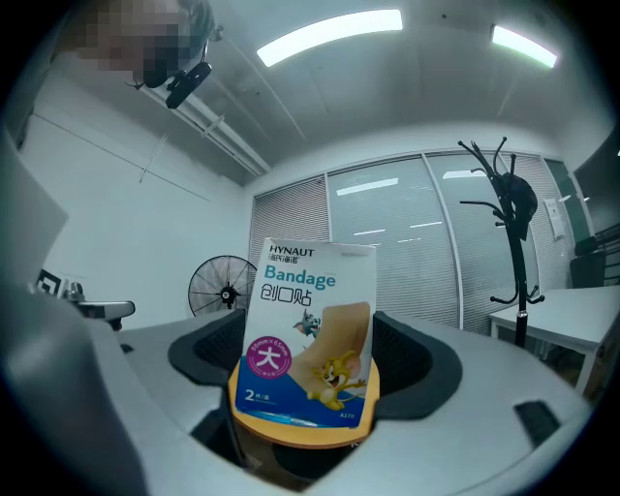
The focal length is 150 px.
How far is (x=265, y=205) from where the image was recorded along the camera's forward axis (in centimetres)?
187.9

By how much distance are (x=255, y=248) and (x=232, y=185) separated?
1.07 meters

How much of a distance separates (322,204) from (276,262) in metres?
1.50

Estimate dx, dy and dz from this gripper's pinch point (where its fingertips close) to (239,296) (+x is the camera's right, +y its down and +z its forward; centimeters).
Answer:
(-70.3, 48.9, 124.5)

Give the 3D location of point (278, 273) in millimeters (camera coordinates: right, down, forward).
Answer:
(-21, 21, 97)

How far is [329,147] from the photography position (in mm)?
1641

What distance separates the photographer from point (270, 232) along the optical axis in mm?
1745

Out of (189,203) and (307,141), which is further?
(307,141)

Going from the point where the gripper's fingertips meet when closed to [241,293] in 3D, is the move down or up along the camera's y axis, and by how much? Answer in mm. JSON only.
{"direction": "down", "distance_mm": 449}

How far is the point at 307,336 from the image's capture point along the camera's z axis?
7.9 centimetres

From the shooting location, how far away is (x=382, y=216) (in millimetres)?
1244

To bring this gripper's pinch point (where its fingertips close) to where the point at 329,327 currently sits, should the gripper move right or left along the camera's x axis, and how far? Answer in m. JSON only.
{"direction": "right", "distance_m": 0.019}

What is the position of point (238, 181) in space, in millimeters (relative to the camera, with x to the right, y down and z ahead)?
(-1127, -986, 2087)

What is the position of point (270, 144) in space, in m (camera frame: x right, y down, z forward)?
(-0.641, -1.628, 2.096)

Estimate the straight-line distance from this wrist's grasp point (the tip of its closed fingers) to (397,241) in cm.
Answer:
129.5

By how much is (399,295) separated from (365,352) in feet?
4.14

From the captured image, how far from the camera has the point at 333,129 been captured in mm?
1678

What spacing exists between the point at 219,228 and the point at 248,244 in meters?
0.43

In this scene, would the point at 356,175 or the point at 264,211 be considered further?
the point at 264,211

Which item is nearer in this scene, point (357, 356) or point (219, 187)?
point (357, 356)

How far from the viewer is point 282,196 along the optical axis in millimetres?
1794

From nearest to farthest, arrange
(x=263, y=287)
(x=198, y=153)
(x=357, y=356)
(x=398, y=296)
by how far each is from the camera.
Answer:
(x=357, y=356)
(x=263, y=287)
(x=398, y=296)
(x=198, y=153)

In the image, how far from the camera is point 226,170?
188.5 centimetres

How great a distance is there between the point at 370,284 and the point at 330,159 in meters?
1.84

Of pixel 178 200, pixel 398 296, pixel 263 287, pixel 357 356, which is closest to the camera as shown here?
pixel 357 356

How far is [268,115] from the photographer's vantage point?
70.64 inches

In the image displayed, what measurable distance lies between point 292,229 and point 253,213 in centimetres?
71.7
